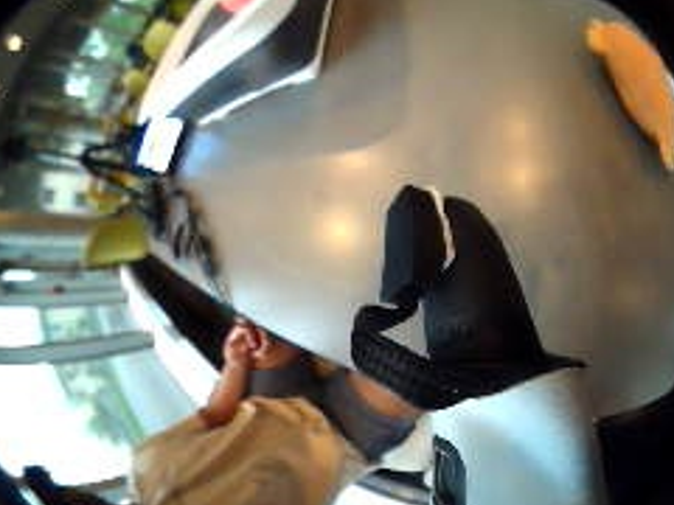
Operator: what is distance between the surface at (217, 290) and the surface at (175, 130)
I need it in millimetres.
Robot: 290 millimetres
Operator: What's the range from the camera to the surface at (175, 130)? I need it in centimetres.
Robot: 26.9 centimetres
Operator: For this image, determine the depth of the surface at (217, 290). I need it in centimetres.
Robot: 24.1 centimetres
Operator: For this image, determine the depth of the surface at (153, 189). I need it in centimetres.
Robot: 33.1 centimetres
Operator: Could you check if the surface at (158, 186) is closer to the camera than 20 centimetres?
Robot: no
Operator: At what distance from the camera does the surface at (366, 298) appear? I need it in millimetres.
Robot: 156 millimetres
